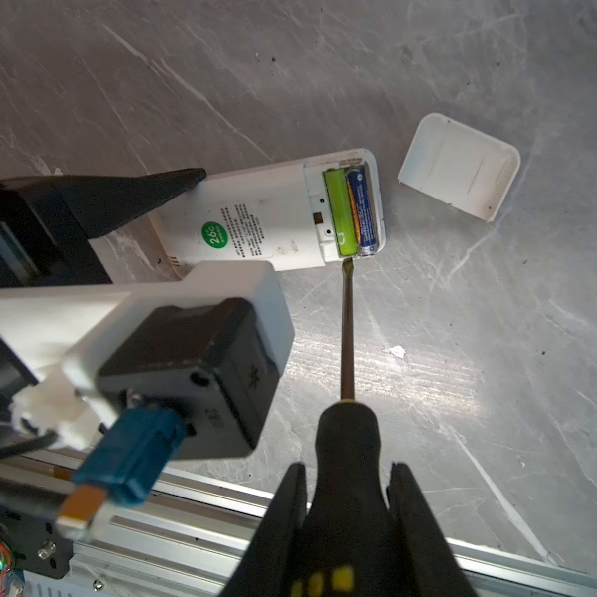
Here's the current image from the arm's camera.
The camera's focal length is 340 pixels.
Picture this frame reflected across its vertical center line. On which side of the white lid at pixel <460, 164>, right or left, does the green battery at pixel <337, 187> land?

Right

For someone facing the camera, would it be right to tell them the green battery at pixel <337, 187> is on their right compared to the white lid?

Yes

